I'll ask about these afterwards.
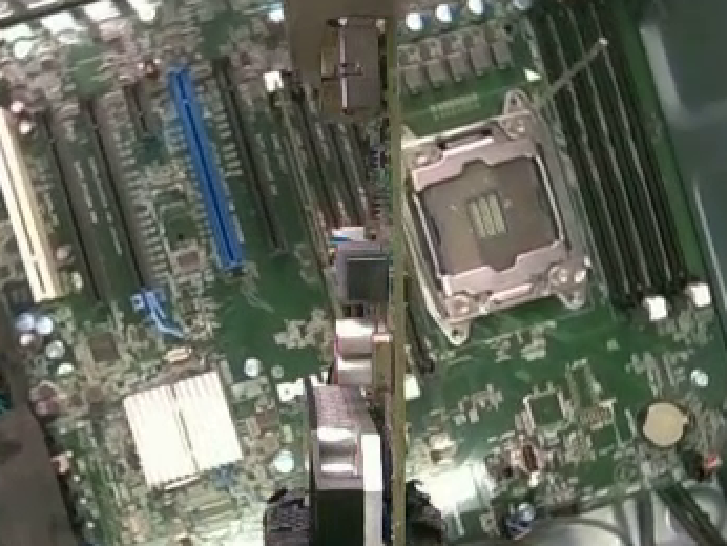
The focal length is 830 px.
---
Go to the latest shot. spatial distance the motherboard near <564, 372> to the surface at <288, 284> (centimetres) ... 13.2
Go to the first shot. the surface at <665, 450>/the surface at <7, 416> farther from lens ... surface at <665, 450>
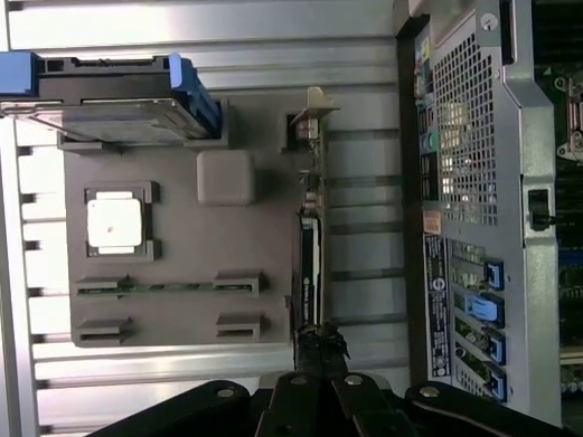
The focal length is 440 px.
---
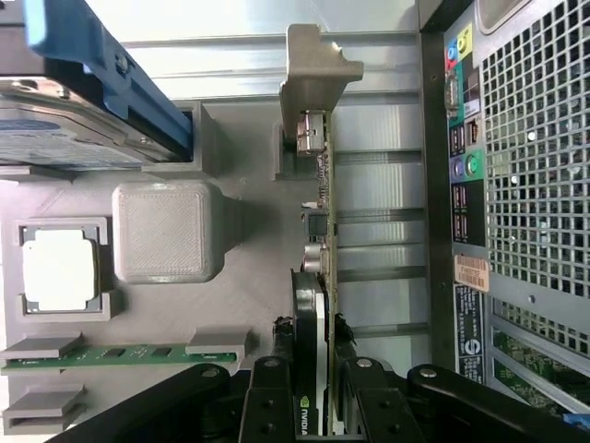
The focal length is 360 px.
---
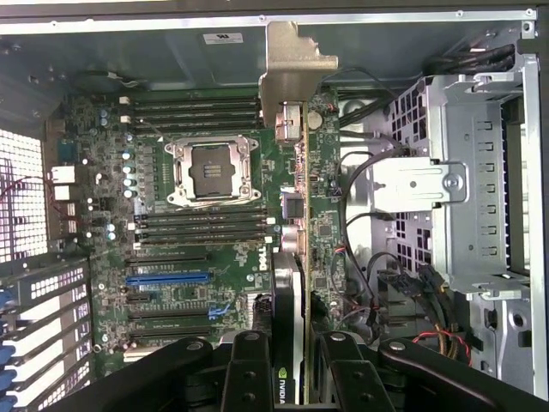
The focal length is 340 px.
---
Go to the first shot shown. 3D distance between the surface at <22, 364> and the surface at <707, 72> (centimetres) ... 31.6
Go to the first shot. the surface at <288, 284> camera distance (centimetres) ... 37.2
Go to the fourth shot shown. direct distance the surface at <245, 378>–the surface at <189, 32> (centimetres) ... 24.4
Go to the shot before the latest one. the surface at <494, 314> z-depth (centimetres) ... 22.1
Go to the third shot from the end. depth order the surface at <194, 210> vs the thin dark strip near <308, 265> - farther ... surface at <194, 210>
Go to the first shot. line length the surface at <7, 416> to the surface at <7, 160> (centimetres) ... 11.3
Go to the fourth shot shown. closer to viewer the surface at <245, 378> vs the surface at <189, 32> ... surface at <245, 378>
